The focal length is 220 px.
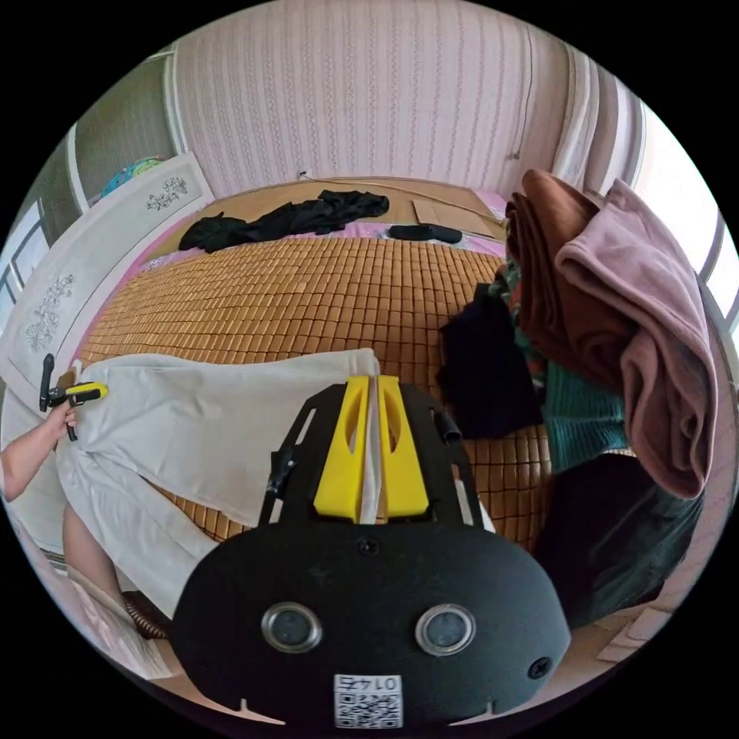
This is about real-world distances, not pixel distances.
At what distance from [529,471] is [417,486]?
1.096 ft

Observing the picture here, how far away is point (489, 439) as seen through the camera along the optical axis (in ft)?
0.980

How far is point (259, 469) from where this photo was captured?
26.2 centimetres

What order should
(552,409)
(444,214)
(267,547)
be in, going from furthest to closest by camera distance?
(444,214), (552,409), (267,547)

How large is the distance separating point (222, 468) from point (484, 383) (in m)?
0.401

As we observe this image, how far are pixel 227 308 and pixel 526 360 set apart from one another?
617mm

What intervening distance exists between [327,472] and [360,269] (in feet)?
1.738

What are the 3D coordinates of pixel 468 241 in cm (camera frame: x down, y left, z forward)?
(-45.7, -33.0, 60.3)

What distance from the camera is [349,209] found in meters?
0.651

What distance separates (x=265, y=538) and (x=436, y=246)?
0.720m

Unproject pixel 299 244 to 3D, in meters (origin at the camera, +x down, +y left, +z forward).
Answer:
(-0.414, 0.224, 0.583)

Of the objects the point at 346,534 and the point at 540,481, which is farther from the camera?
the point at 540,481

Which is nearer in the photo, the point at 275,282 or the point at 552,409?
the point at 552,409

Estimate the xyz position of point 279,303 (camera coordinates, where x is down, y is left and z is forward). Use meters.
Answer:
(-0.166, 0.210, 0.450)

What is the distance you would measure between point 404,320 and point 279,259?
0.427 metres

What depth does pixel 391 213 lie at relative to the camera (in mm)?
702

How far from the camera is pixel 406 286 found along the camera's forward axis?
468 mm

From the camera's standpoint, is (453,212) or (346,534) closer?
(346,534)

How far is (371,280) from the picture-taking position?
479 millimetres

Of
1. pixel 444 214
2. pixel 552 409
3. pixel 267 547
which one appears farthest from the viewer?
pixel 444 214

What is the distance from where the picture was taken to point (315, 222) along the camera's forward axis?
0.613 m

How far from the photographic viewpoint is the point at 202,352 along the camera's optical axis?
0.387 meters

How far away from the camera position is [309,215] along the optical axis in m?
0.605
